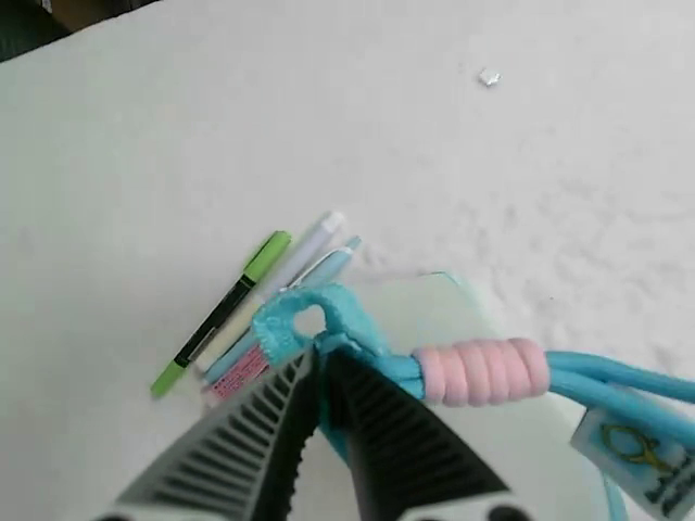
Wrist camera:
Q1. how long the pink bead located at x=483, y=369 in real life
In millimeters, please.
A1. 31 mm.

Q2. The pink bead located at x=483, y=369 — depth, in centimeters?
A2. 12.0 cm.

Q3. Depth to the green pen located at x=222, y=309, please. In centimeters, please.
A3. 31.6 cm.

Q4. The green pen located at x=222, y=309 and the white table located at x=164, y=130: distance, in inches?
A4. 5.5 in.

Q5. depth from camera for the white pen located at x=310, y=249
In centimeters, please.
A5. 31.9 cm.

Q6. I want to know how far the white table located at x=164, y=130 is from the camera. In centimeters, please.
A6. 35.2 cm.

